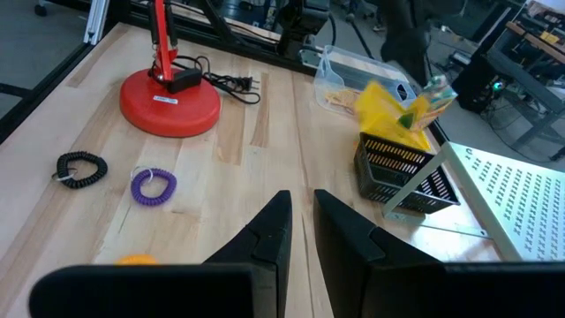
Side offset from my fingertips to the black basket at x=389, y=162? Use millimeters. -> right 185 millimetres
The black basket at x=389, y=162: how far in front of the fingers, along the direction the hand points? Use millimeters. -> 384 millimetres
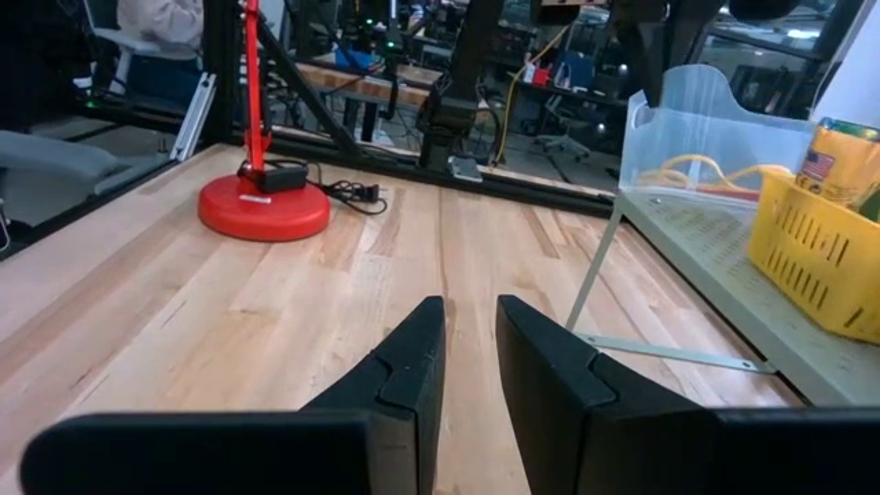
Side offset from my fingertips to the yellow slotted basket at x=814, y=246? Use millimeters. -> right 191 millimetres
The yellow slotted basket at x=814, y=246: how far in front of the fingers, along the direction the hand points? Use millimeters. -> 127 millimetres
